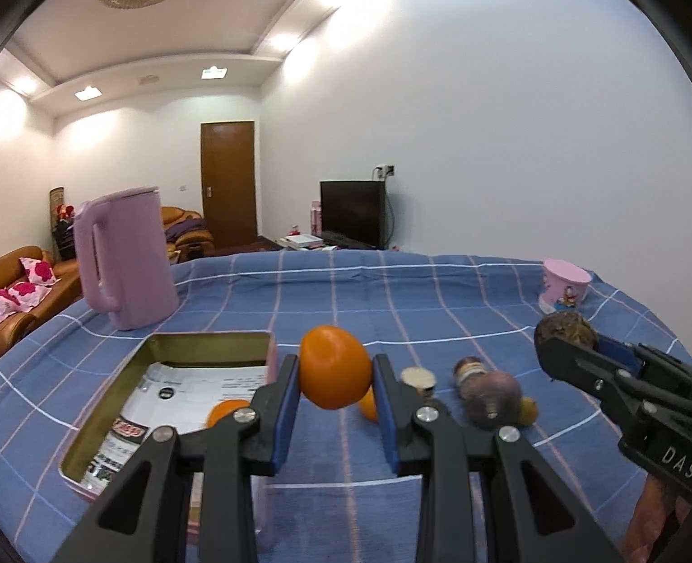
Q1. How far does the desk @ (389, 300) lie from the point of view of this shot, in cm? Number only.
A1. 43.8

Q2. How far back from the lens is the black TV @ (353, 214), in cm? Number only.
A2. 189.2

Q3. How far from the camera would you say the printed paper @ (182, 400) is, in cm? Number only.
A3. 21.5

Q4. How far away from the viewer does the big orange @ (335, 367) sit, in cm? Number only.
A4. 10.6

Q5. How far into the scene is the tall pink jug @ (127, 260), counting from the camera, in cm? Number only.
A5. 31.2

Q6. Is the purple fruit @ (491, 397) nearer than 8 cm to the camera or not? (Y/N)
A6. N

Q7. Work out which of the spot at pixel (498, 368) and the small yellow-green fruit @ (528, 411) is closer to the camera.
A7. small yellow-green fruit @ (528, 411)

